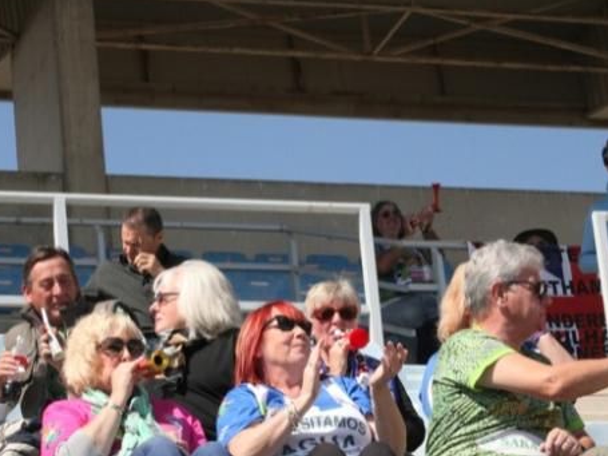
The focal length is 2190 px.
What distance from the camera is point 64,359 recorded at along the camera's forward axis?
515cm

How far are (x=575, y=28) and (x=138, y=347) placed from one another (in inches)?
519

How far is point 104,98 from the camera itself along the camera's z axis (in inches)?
663

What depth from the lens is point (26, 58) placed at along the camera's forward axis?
1490cm

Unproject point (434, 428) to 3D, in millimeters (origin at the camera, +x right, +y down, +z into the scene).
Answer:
(301, 461, 5031)

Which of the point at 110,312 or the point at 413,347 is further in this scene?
the point at 413,347

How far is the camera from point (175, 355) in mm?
5311

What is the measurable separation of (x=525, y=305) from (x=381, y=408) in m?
0.41

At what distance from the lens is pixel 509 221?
603 inches

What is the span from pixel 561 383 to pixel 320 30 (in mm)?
12815

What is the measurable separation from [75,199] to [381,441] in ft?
9.60

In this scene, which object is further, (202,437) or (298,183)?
(298,183)

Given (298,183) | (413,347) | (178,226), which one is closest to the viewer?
(413,347)

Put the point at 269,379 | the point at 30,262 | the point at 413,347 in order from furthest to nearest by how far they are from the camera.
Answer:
1. the point at 413,347
2. the point at 30,262
3. the point at 269,379

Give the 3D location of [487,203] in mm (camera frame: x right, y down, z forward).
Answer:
(1281, -168, 15320)

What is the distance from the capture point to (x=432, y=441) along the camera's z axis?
503 centimetres

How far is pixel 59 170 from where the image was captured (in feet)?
46.3

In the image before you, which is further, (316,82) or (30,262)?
(316,82)

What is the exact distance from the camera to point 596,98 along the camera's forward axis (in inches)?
704

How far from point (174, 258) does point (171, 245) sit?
7324 mm

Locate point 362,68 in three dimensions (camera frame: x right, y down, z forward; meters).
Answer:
(0.47, -1.28, 17.64)

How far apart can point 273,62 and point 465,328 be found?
40.1ft

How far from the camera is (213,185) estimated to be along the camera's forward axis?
584 inches
